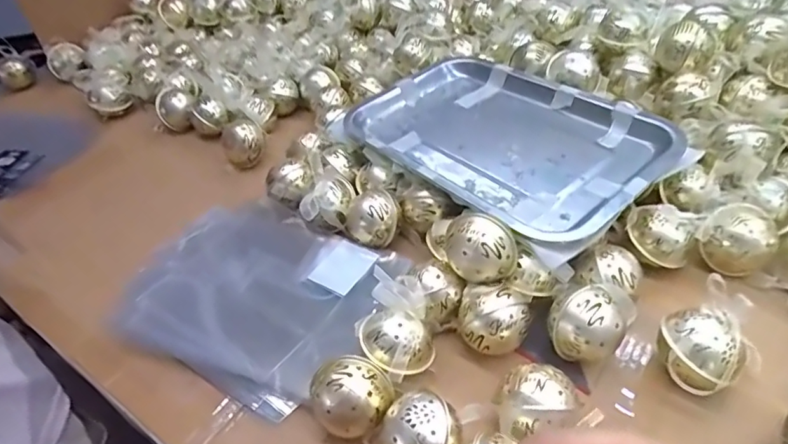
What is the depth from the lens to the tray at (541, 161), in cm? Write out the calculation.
Edge pixels: (355, 107), (643, 190)
True size across the view ≈ 30.9 cm
Size in pixels = √((643 - 355)² + (190 - 107)²) = 300 px
Focal length ≈ 510 px
Depth = focal length × true size / size in pixels = 510 × 30.9 / 300 = 52.5 cm
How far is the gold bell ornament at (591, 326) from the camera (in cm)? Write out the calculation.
Edge pixels: (547, 318), (635, 318)
True size across the view ≈ 6.7 cm
Size in pixels = 635 - 547 = 88 px
Depth = focal length × true size / size in pixels = 510 × 6.7 / 88 = 38.8 cm
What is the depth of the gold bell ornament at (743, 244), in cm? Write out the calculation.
Edge pixels: (697, 238), (780, 238)
True size across the view ≈ 7.0 cm
Size in pixels = 780 - 697 = 83 px
Depth = focal length × true size / size in pixels = 510 × 7.0 / 83 = 43.0 cm
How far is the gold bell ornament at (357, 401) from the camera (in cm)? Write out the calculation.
Edge pixels: (309, 394), (394, 394)
True size across the view ≈ 6.1 cm
Size in pixels = 394 - 309 = 85 px
Depth = focal length × true size / size in pixels = 510 × 6.1 / 85 = 36.6 cm
